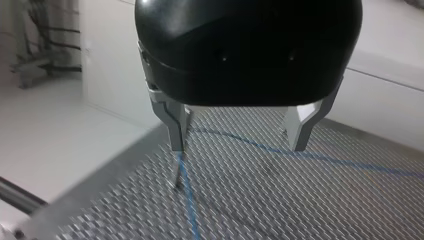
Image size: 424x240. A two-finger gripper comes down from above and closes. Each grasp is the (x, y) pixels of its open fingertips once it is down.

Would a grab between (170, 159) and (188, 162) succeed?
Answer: No

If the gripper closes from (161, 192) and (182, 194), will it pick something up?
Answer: No

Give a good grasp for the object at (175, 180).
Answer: [[168, 172], [184, 175]]

